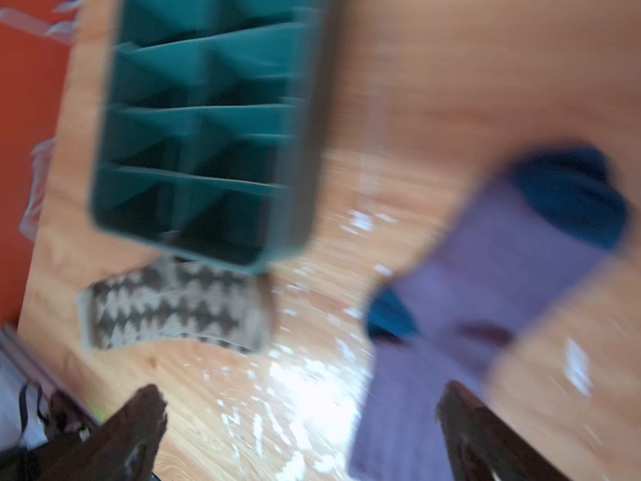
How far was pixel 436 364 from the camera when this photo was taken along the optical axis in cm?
23.4

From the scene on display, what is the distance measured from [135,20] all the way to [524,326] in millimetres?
450

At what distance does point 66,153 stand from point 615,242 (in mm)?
689

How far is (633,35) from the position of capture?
0.199 meters

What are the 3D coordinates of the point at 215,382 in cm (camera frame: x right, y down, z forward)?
(-12.0, 14.9, 32.4)

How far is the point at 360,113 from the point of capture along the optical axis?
26.8cm

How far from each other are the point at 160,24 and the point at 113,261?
0.300 meters

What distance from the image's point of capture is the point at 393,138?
0.256 meters

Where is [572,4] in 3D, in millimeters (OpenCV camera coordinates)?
(177, -156, 211)

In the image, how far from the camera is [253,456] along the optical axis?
0.300 metres

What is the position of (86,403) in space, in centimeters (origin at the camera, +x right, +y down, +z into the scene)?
(-35.1, 22.8, 41.9)

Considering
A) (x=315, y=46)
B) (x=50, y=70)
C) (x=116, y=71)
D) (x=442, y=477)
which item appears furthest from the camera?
(x=50, y=70)

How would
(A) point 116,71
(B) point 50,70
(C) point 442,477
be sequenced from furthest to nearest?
(B) point 50,70 → (A) point 116,71 → (C) point 442,477

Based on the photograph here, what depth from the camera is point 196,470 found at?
329 mm

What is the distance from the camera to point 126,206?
316 mm

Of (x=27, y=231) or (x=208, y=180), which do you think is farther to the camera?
(x=27, y=231)

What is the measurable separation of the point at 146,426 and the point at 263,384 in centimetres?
23.3

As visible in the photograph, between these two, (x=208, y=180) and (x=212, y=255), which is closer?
(x=212, y=255)

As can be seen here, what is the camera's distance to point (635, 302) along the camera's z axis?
19.6cm

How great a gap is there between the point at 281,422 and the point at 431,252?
210 millimetres

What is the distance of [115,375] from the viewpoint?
0.394 m
